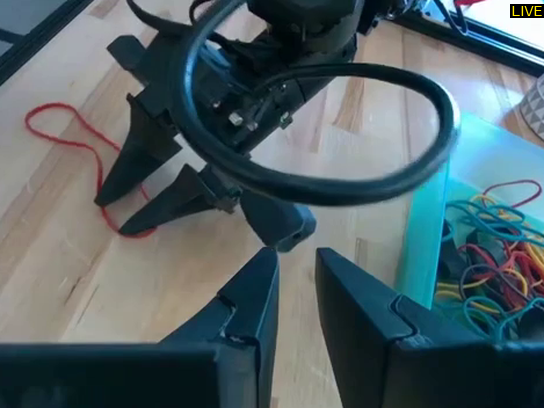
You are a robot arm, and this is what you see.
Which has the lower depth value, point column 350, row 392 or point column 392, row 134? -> Point column 350, row 392 is the nearer one.
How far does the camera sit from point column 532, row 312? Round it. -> Somewhere near 0.27 m.
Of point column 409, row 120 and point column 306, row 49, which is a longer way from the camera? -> My answer is point column 409, row 120.
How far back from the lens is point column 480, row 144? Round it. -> Point column 480, row 144 sits about 0.36 m away.
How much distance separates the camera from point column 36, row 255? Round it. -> It's roughly 0.24 m from the lens.
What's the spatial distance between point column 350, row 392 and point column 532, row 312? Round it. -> It's about 0.25 m.
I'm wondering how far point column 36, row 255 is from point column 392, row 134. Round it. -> Straight line: 0.35 m.
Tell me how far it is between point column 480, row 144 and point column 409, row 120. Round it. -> ~0.09 m
